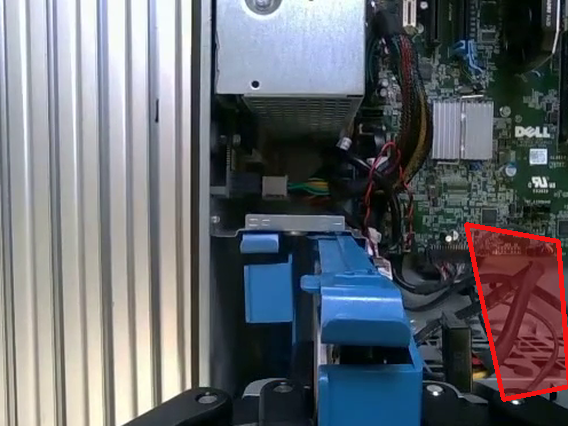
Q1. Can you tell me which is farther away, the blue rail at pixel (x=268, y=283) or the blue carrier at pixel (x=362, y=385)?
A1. blue rail

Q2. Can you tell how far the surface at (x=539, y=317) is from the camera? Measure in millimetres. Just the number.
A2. 329

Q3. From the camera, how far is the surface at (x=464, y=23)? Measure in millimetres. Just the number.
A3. 323

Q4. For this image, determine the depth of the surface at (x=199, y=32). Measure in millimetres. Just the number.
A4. 193

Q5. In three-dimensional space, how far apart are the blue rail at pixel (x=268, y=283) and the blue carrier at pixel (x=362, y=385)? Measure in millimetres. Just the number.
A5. 108

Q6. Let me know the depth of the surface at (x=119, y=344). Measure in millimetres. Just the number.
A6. 365

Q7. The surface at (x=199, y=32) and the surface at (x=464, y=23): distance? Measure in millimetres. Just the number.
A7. 220

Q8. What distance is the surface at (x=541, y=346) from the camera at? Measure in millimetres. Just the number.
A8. 308

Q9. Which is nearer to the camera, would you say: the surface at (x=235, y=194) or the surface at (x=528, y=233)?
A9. surface at (x=235, y=194)

